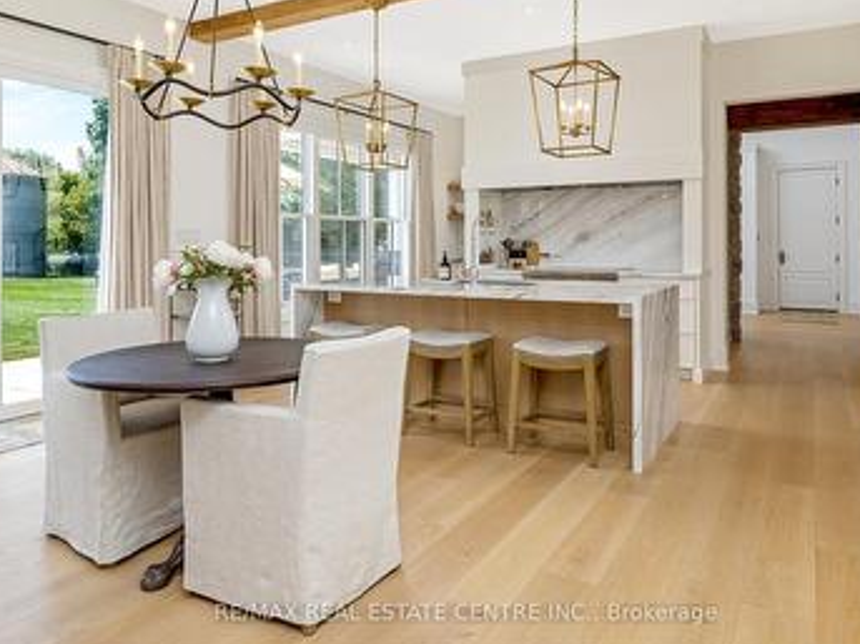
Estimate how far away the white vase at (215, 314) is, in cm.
240.0
